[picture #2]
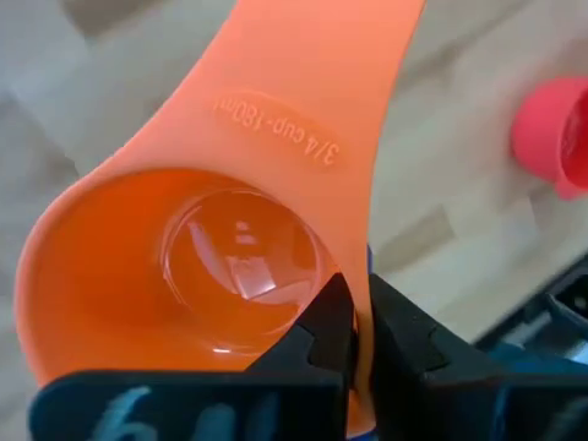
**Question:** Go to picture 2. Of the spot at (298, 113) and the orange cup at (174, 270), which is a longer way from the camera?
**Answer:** It's the orange cup at (174, 270).

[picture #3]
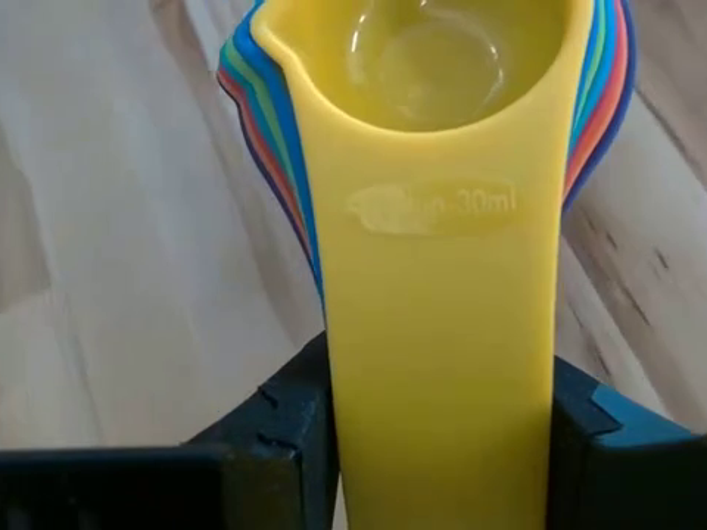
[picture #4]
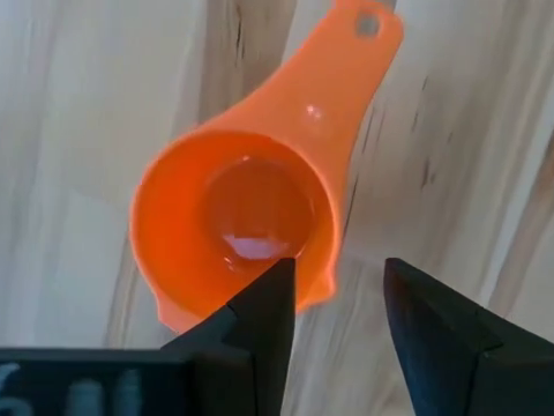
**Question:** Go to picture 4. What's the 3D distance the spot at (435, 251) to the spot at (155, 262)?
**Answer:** My estimate is 13.0 cm.

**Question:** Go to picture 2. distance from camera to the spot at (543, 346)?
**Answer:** The camera is 30.7 cm from the spot at (543, 346).

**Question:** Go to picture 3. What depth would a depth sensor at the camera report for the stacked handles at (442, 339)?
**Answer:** 7.0 cm.

